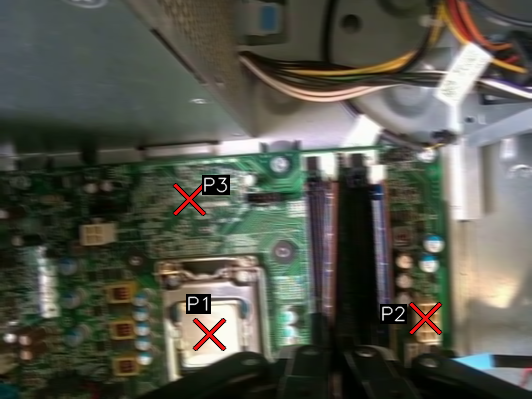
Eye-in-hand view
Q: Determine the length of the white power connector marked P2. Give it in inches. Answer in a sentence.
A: The estimated length of the white power connector marked P2 is 0.8 in.
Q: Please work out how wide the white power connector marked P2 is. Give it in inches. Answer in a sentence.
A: To grasp the white power connector marked P2, the gripper must open about 0.5 in.
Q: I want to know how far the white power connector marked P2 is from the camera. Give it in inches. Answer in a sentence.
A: Seen from the camera, the white power connector marked P2 lies at a depth of 6.9 in.
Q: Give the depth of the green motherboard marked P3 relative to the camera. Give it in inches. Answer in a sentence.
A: Seen from the camera, the green motherboard marked P3 lies at a depth of 7.3 in.
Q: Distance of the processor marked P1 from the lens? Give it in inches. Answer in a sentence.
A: The camera is separated from the processor marked P1 by 7.2 in.
